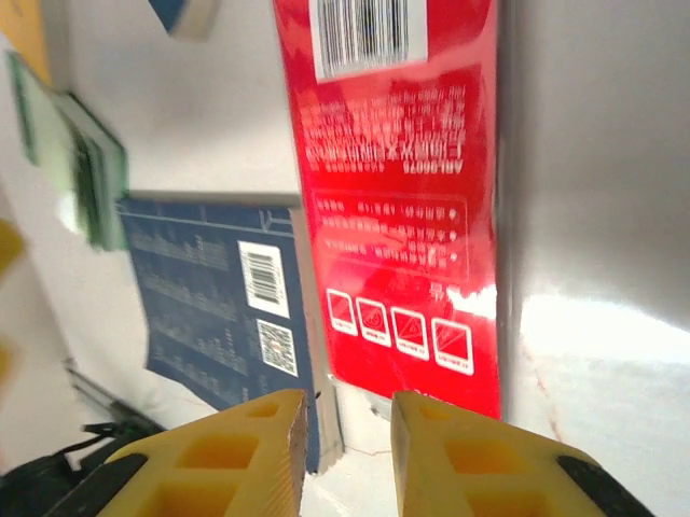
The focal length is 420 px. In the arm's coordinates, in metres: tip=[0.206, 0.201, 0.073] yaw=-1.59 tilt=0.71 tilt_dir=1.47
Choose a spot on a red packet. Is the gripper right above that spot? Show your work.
Red packet: pixel (399, 215)
Spot straight below the gripper: (455, 319)
Offset right in the picture: about -0.021 m
Offset up in the picture: about 0.030 m
Picture right, in the arm's axes = (cos(yaw), sin(yaw)) = (cos(-1.59), sin(-1.59)) = (-0.019, -1.000)
Picture up, in the arm's axes = (-sin(yaw), cos(yaw)) = (1.000, -0.019)
Move = offset right * picture right + offset up * picture up = -0.021 * (-0.019, -1.000) + 0.030 * (1.000, -0.019) = (0.030, 0.020) m
Goal = tip + move = (0.206, 0.201) + (0.030, 0.020) = (0.236, 0.221) m
Distance to move = sqrt(0.030^2 + 0.020^2) = 0.036 m
Lined up (within 0.02 m)? 0.036 >= 0.02, so no
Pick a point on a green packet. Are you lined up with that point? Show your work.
Green packet: pixel (93, 183)
Spot straight below the gripper: (455, 319)
Offset right in the picture: about -0.253 m
Offset up in the picture: about 0.004 m
Picture right, in the arm's axes = (cos(yaw), sin(yaw)) = (cos(-1.59), sin(-1.59)) = (-0.019, -1.000)
Picture up, in the arm's axes = (-sin(yaw), cos(yaw)) = (1.000, -0.019)
Move = offset right * picture right + offset up * picture up = -0.253 * (-0.019, -1.000) + 0.004 * (1.000, -0.019) = (0.009, 0.253) m
Goal = tip + move = (0.206, 0.201) + (0.009, 0.253) = (0.215, 0.454) m
Distance to move = sqrt(0.009^2 + 0.253^2) = 0.253 m
Lined up (within 0.02 m)? 0.253 >= 0.02, so no
